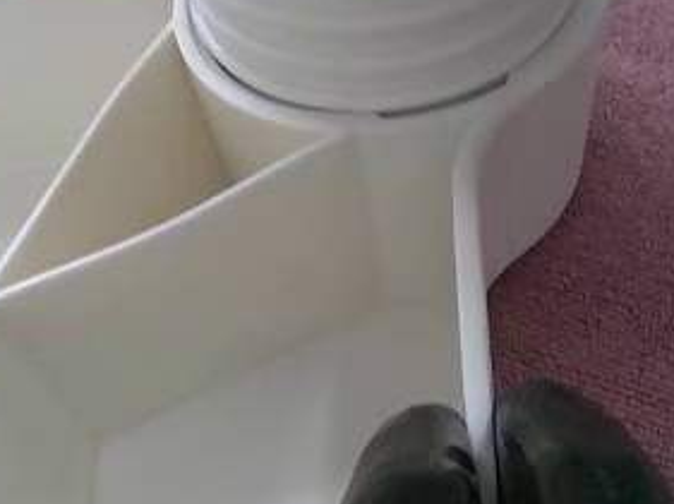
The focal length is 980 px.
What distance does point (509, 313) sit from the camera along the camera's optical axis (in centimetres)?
13.8

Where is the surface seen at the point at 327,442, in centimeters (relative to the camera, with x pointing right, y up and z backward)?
(-0.1, -2.8, -14.0)

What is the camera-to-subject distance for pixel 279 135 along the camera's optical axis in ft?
0.429

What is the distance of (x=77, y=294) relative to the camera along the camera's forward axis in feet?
0.424

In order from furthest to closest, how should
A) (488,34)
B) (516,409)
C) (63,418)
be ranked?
(63,418) > (488,34) > (516,409)

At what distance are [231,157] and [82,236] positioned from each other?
0.025 meters

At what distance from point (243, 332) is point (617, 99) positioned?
7.1cm

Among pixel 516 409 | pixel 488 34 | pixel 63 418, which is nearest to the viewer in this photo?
pixel 516 409

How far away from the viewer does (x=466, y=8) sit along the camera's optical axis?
0.109 metres

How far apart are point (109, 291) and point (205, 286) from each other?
1.3 cm

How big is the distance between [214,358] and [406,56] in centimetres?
5.7

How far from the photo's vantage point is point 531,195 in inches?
5.23

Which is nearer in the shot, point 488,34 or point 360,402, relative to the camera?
point 488,34

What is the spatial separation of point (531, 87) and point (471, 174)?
1.2 centimetres

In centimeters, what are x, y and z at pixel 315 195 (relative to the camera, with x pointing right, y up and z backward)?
(-0.3, 0.7, -13.0)

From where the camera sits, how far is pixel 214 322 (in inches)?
5.55

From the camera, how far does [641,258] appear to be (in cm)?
13.9

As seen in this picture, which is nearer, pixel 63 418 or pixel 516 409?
pixel 516 409

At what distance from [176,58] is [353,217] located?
0.037m

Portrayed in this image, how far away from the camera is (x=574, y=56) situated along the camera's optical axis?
117 millimetres

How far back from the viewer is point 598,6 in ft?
0.395

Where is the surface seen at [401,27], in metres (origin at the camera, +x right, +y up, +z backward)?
(0.007, 0.024, -0.110)
